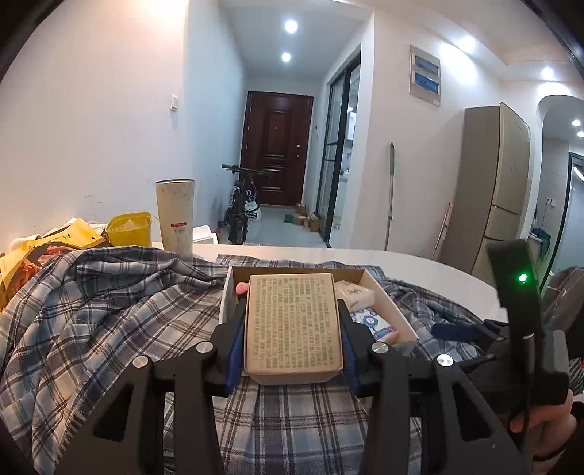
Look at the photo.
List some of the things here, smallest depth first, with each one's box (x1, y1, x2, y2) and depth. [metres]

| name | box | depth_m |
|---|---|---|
| blue and white packet | [350, 308, 395, 341] | 0.273 |
| pink object | [235, 282, 249, 295] | 0.281 |
| white soap bar | [334, 281, 375, 312] | 0.309 |
| beige tumbler | [156, 179, 195, 256] | 0.377 |
| yellow plastic container | [106, 212, 152, 247] | 0.403 |
| black bicycle | [218, 164, 265, 245] | 2.411 |
| brown wooden door | [241, 92, 313, 206] | 3.650 |

